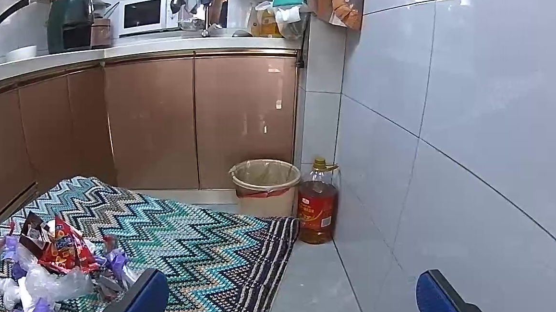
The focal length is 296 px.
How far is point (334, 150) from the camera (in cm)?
119.9
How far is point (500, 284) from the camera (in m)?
0.34
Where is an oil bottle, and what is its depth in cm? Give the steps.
Position in the image: (318, 205)
Edges: (316, 244), (319, 156)
Apparent span = √((319 − 316)² + (244 − 156)²) = 88 px
True span ≈ 36.2 cm
Depth = focal length × true span / apparent span = 296 × 36.2 / 88 = 121.8 cm
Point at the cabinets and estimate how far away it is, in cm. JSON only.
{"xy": [201, 119], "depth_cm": 124.9}
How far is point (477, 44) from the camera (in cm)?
36.3
